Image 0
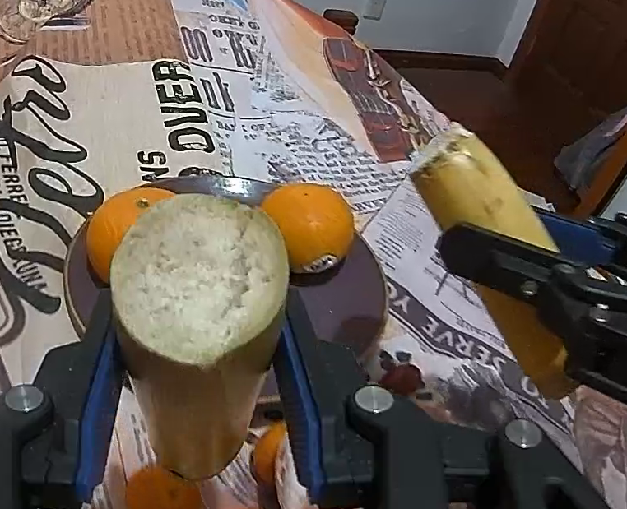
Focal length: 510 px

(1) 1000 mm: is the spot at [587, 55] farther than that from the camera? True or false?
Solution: True.
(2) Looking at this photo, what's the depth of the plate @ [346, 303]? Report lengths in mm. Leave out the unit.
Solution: 315
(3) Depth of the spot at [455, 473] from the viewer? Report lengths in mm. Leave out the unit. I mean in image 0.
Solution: 74
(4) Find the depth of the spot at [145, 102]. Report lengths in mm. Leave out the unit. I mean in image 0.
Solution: 419
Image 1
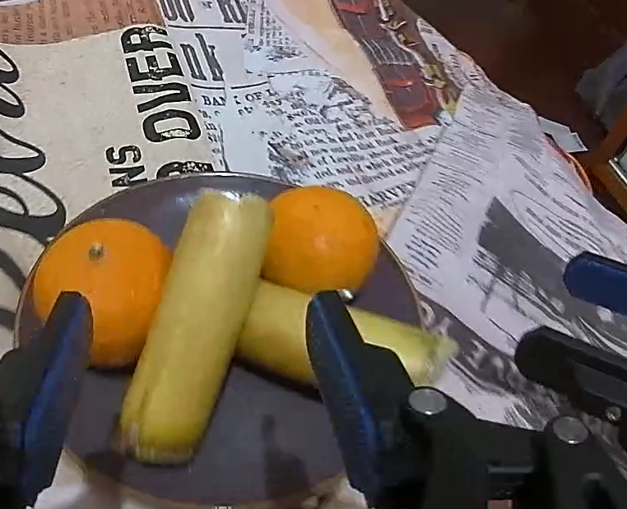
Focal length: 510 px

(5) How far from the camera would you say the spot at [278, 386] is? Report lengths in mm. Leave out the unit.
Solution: 232
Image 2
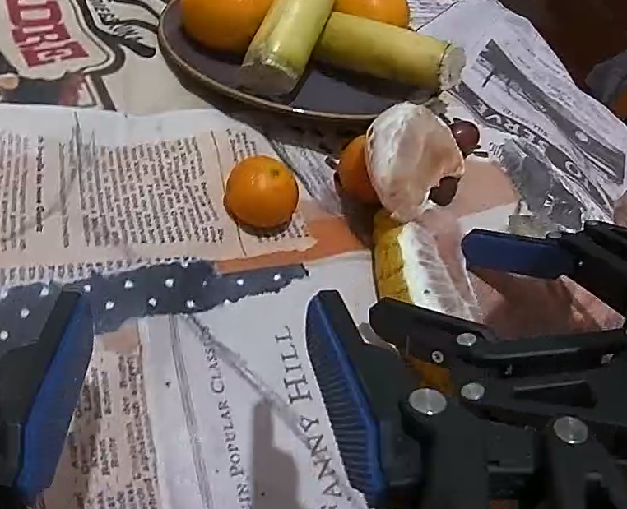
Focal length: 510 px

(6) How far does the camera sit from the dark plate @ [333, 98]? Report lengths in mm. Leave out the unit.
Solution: 302
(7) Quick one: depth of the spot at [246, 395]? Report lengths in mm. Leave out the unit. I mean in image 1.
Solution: 226
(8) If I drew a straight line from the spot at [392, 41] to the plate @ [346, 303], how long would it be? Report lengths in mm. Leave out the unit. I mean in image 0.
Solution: 1863
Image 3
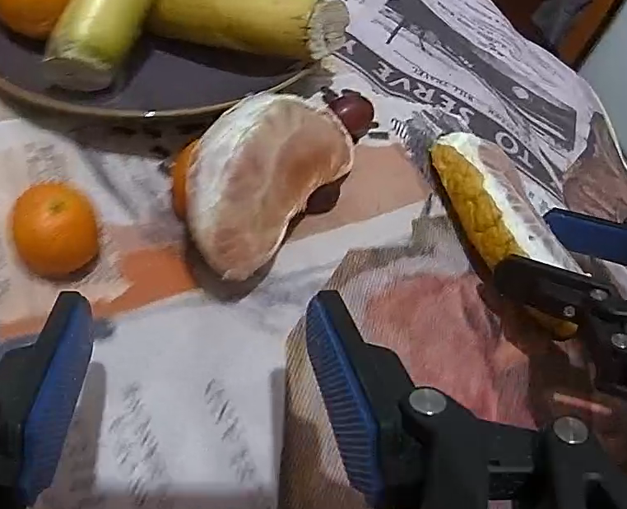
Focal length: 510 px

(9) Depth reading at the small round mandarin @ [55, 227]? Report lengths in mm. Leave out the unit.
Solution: 153
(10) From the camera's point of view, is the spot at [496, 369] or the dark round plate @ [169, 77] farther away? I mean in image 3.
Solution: dark round plate @ [169, 77]
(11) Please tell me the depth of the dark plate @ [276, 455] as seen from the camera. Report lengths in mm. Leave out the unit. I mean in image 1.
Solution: 205
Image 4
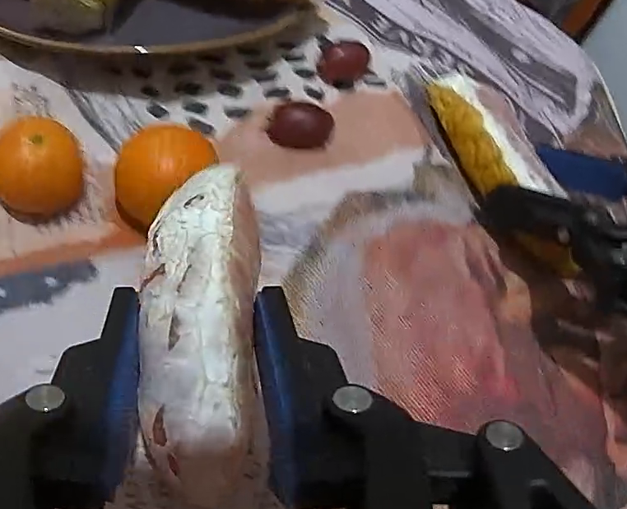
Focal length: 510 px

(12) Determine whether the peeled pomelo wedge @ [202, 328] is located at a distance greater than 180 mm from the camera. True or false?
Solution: False.
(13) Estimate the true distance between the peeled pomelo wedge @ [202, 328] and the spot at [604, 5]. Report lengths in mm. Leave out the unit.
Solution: 1449
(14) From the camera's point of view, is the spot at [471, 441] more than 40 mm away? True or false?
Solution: True.
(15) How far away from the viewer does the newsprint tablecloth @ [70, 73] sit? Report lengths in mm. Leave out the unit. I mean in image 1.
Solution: 329
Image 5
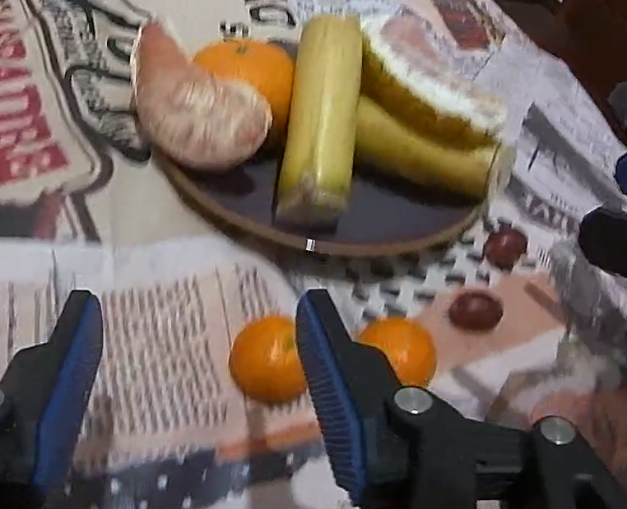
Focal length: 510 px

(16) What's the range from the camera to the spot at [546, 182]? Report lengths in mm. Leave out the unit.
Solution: 324
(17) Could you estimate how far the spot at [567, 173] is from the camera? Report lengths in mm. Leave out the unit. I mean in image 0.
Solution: 1725
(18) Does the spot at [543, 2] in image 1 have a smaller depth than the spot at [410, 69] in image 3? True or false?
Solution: False.
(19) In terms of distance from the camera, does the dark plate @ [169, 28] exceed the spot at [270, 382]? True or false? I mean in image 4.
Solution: True.
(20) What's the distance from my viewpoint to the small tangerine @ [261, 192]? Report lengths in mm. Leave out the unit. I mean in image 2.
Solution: 222
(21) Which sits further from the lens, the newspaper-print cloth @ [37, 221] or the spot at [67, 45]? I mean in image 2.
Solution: spot at [67, 45]
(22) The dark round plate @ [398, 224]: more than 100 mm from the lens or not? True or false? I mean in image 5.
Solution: True.
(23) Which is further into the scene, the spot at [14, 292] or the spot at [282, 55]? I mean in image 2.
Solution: spot at [282, 55]
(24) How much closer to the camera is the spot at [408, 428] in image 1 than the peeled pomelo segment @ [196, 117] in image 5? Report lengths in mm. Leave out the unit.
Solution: 141
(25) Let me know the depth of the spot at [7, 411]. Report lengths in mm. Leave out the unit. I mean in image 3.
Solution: 69
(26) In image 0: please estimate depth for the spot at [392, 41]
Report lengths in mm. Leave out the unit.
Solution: 1925
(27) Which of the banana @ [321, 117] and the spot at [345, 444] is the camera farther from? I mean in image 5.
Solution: banana @ [321, 117]
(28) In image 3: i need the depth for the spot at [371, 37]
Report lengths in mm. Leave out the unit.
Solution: 293
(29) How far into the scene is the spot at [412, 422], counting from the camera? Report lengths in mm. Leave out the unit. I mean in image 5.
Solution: 79
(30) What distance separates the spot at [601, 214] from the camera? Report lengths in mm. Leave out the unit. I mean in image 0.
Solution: 1338
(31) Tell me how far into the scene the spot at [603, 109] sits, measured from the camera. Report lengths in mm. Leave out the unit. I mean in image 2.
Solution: 459
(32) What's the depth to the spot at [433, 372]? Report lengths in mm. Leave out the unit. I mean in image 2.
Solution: 181
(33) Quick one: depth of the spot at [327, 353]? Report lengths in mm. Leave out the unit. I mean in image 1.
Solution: 105
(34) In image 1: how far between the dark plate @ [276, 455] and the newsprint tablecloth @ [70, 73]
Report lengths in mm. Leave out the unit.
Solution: 303
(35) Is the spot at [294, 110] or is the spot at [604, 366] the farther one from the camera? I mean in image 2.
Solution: spot at [294, 110]
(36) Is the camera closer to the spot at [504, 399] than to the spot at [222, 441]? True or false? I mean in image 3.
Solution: False.
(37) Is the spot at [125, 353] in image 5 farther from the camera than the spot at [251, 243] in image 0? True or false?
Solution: True.
